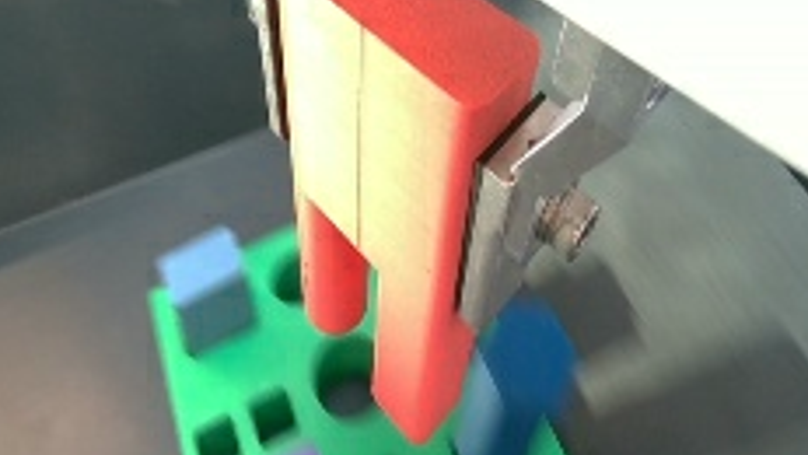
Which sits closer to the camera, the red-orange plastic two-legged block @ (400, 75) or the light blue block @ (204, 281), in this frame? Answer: It looks like the red-orange plastic two-legged block is nearer.
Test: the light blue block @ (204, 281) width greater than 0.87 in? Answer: yes
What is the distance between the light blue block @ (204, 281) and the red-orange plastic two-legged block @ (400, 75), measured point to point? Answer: 27.2 cm
